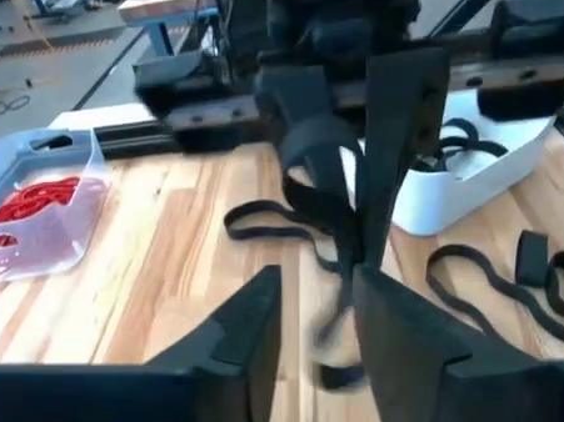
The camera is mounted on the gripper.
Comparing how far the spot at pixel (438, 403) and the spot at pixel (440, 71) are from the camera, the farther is the spot at pixel (440, 71).
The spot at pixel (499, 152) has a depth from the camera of 439 mm.
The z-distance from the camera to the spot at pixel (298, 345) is 322 mm.
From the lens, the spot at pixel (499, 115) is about 184 mm away.
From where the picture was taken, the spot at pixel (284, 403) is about 288 mm away.
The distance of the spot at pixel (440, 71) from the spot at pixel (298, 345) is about 242 mm.
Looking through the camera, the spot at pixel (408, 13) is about 159 mm away.
